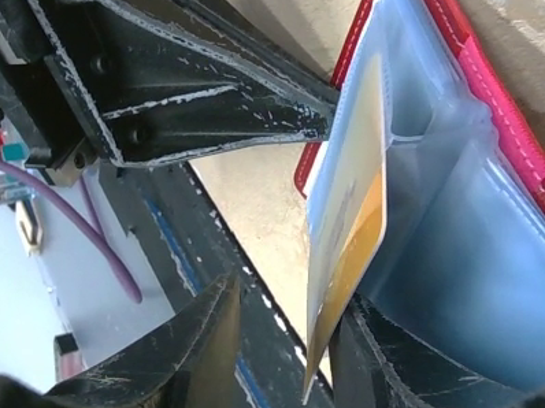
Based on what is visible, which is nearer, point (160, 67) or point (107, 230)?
point (160, 67)

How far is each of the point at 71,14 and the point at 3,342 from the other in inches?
103.29

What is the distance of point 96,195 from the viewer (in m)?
0.482

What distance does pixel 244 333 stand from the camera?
298 millimetres

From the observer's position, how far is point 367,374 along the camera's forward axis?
0.080 m

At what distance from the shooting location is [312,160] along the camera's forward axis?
8.41 inches

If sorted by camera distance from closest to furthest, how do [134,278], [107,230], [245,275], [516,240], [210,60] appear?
[516,240]
[210,60]
[245,275]
[134,278]
[107,230]

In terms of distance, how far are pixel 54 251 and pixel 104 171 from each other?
1.106ft

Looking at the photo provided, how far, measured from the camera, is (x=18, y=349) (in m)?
2.419

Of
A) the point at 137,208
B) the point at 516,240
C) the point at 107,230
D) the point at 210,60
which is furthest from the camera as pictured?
the point at 107,230

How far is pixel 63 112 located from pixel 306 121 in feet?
0.278

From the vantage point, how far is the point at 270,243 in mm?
258

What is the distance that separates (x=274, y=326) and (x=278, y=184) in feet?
0.247

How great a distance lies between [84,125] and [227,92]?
2.04 inches

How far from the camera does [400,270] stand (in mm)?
147

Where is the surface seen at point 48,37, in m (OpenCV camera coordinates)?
(-0.067, -0.050, 0.164)

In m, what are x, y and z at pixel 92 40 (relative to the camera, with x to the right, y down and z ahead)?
(-0.057, -0.052, 0.172)

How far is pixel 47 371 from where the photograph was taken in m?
2.394

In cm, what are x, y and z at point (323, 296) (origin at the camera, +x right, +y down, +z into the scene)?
(1.3, 2.3, 13.2)

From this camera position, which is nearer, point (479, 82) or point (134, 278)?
point (479, 82)

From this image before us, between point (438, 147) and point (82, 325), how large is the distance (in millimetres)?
635

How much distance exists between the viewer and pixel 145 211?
38.4 cm

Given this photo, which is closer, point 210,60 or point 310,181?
point 210,60
